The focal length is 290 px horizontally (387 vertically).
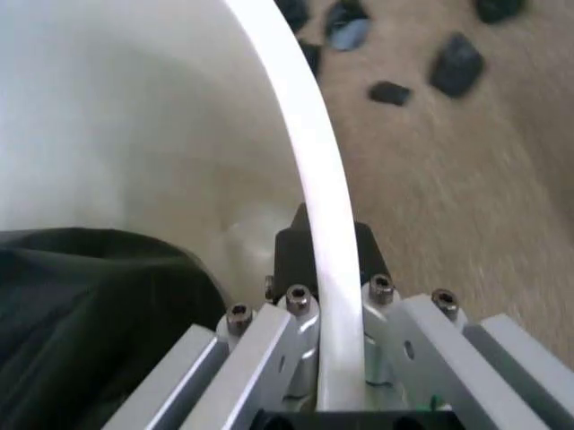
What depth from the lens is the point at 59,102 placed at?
17.8 centimetres

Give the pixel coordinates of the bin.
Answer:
(326, 197)

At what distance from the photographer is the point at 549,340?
27.7cm

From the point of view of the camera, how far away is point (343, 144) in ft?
1.24
